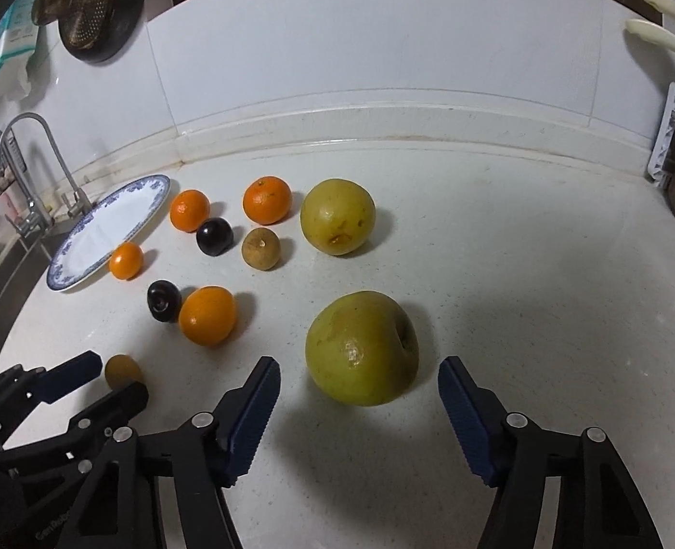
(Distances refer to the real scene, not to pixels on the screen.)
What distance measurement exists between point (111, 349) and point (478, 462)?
0.789ft

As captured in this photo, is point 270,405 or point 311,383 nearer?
point 270,405

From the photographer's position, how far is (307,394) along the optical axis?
140 mm

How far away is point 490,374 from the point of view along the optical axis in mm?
130

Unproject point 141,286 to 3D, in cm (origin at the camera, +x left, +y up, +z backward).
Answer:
(17.1, -0.9, -21.7)

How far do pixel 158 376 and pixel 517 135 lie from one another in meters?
0.424

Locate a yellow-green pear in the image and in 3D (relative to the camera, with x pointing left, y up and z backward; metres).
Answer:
[362, 348], at (-0.009, -0.026, -0.103)

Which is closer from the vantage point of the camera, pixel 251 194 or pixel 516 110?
pixel 251 194

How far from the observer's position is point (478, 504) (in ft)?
0.289

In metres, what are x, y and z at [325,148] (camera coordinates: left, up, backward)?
(0.016, 0.152, -0.339)

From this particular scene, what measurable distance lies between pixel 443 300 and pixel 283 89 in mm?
319

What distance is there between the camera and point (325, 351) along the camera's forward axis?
0.109 meters

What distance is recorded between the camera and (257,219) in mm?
231

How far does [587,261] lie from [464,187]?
5.03 inches

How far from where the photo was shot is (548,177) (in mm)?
249

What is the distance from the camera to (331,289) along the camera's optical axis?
0.606ft

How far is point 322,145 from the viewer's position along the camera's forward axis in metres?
0.346

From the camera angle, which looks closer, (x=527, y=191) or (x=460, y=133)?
(x=527, y=191)
